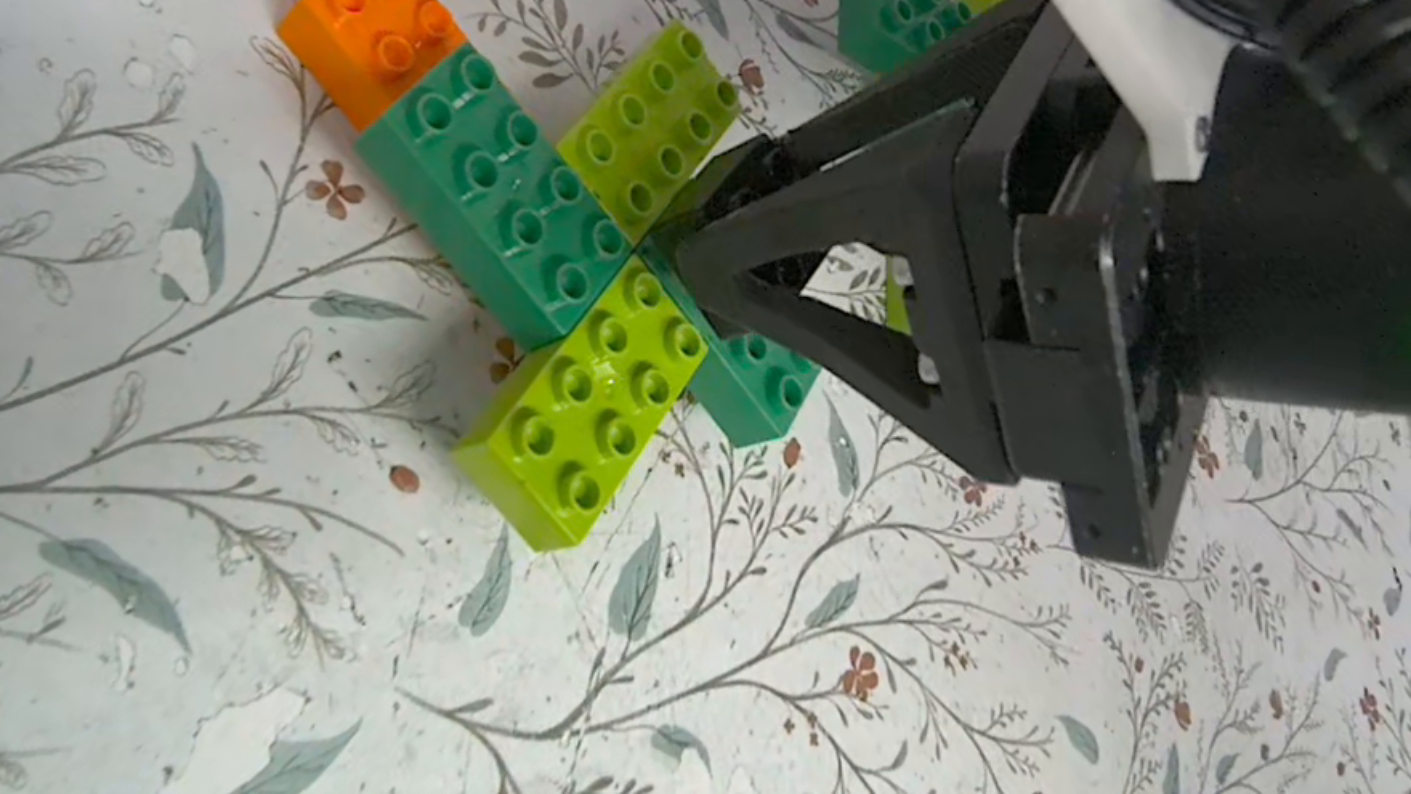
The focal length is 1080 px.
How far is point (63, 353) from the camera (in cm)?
22.2
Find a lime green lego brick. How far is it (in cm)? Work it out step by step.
Location: (571, 421)
Opposite edges: (533, 354), (640, 456)
Span in pixels = √((640 - 533)² + (456 - 354)²) = 148 px
Physical span ≈ 3.4 cm
Distance from the camera = focal length × physical span / span in pixels = 1080 × 3.4 / 148 = 24.8 cm
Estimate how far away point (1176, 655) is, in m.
0.441
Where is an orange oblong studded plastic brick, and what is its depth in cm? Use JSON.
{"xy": [367, 26], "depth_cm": 26.0}
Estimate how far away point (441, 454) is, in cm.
26.6
